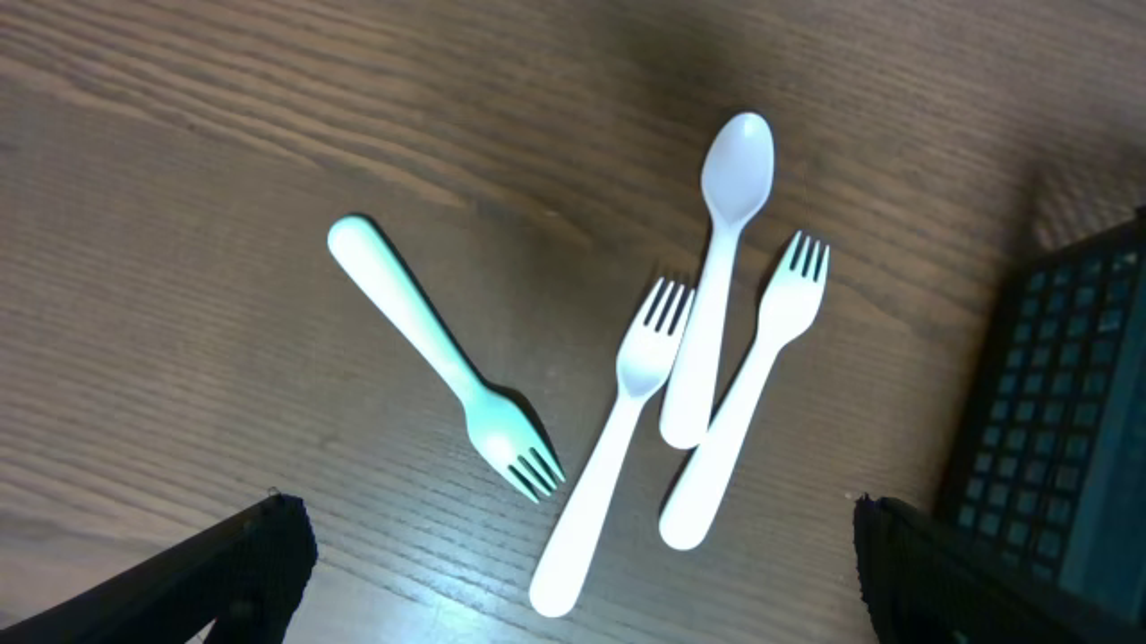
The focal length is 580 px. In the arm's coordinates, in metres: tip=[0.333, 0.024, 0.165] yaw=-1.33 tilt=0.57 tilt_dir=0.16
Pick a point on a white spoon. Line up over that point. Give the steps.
White spoon: pixel (718, 269)
Spot straight below the gripper: (554, 439)
Gap right in the picture ≈ 0.076 m
Gap up in the picture ≈ 0.079 m
Picture right, in the arm's axes = (cos(yaw), sin(yaw)) = (cos(-1.33), sin(-1.33)) = (0.238, -0.971)
Picture up, in the arm's axes = (-sin(yaw), cos(yaw)) = (0.971, 0.238)
Move = gap right * picture right + gap up * picture up = 0.076 * (0.238, -0.971) + 0.079 * (0.971, 0.238) = (0.095, -0.055) m
New position = tip + move = (0.333, 0.024) + (0.095, -0.055) = (0.428, -0.031) m
Length of the move = sqrt(0.095^2 + (-0.055)^2) = 0.110 m
Lined up to begin with (within 0.02 m)? 0.110 >= 0.02, so no
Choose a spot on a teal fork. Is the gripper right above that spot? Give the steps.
Teal fork: pixel (430, 349)
Spot straight below the gripper: (554, 439)
Gap right in the picture ≈ -0.057 m
Gap up in the picture ≈ 0.040 m
Picture right, in the arm's axes = (cos(yaw), sin(yaw)) = (cos(-1.33), sin(-1.33)) = (0.238, -0.971)
Picture up, in the arm's axes = (-sin(yaw), cos(yaw)) = (0.971, 0.238)
Move = gap right * picture right + gap up * picture up = -0.057 * (0.238, -0.971) + 0.040 * (0.971, 0.238) = (0.025, 0.065) m
New position = tip + move = (0.333, 0.024) + (0.025, 0.065) = (0.358, 0.089) m
Length of the move = sqrt(0.025^2 + 0.065^2) = 0.070 m
Lined up (within 0.02 m)? 0.070 >= 0.02, so no
